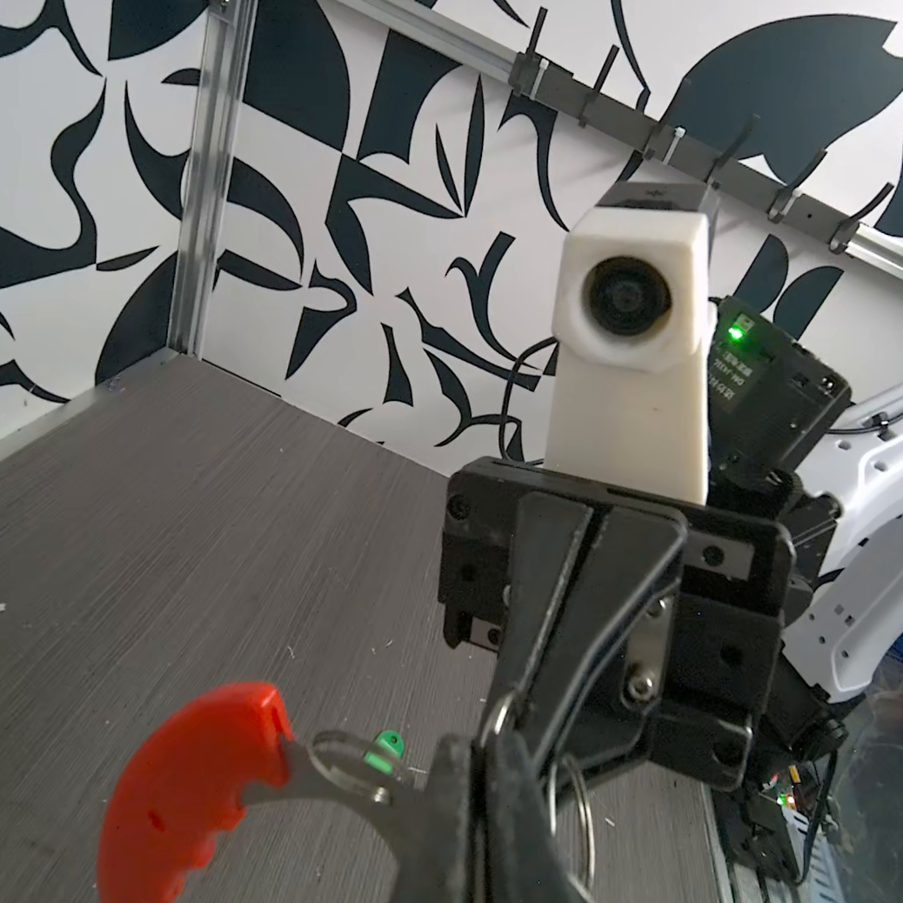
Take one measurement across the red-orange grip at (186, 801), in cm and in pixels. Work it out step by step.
True size ≈ 2.5 cm
Edge pixels: (132, 758), (223, 830)
Size in pixels = sqrt((223 - 132)^2 + (830 - 758)^2) = 116 px
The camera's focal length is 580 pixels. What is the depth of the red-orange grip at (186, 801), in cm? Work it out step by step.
Depth = focal length * true size / size in pixels = 580 * 2.5 / 116 = 12.5 cm
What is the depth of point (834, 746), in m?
0.504
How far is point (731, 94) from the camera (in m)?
0.609
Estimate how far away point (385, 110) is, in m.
0.668
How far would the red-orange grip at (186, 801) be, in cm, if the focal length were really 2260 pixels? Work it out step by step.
Depth = focal length * true size / size in pixels = 2260 * 2.5 / 116 = 48.7 cm
